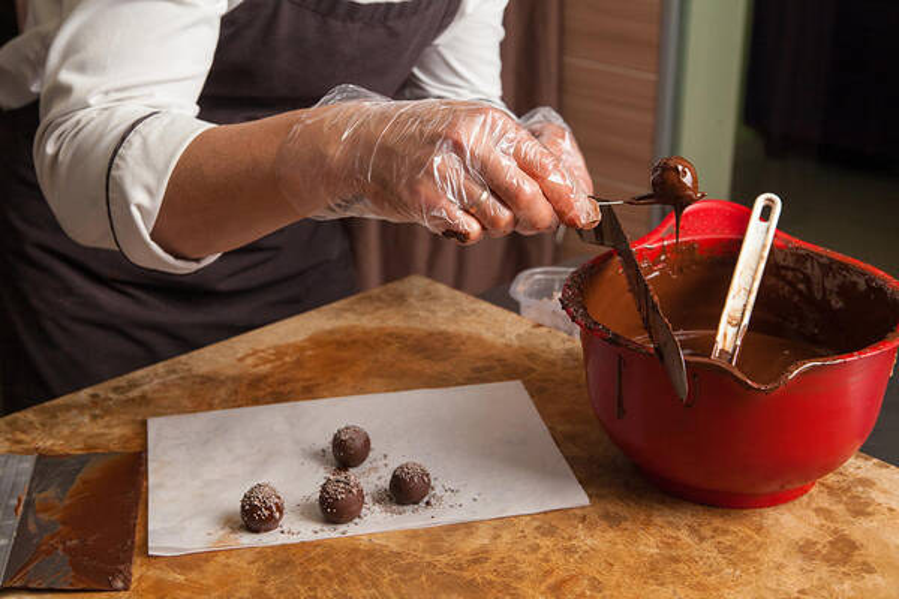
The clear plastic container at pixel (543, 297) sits 120.4cm from the camera.
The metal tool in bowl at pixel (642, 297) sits 86.7cm from the camera.
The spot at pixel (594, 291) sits 94.2cm from the camera.
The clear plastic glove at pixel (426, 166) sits 88.2cm from the camera.
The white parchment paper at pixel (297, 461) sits 93.4cm from the camera.
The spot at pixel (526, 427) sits 96.6cm from the camera.
